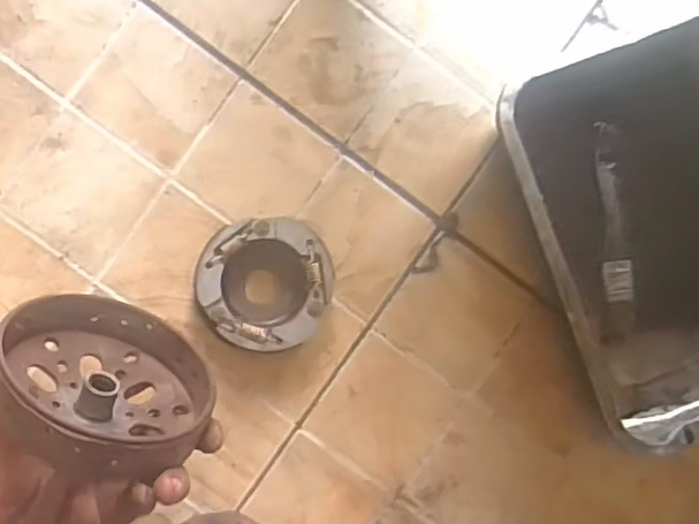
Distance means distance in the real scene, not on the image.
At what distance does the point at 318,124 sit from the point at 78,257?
0.22 meters

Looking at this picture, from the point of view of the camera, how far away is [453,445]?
57.4 cm

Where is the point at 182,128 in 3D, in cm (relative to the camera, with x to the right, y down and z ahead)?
(-13.5, -10.7, 53.9)

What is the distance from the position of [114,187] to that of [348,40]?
0.730ft

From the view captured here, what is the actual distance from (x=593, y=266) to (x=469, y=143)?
0.475 ft

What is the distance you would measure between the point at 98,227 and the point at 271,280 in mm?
144

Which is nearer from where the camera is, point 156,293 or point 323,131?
point 156,293

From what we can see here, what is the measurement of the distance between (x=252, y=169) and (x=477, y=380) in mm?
254

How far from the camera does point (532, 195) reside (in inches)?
22.17

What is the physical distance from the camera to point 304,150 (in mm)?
568

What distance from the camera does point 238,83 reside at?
1.830 ft

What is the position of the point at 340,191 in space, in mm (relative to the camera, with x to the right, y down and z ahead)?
(-12, -55, 572)

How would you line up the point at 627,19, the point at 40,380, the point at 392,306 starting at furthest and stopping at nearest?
the point at 627,19
the point at 392,306
the point at 40,380

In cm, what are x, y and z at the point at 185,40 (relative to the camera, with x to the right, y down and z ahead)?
(-13.3, -17.5, 54.8)

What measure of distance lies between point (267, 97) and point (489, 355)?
0.28m

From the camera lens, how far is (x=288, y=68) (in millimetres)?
570

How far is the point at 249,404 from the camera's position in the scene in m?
0.53

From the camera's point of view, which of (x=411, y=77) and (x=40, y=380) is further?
(x=411, y=77)

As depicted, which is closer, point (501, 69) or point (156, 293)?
point (156, 293)

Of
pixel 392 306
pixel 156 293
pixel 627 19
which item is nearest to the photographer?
pixel 156 293

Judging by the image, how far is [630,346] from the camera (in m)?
0.61

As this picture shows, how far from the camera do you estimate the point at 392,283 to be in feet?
1.89

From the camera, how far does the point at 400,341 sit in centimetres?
57.4
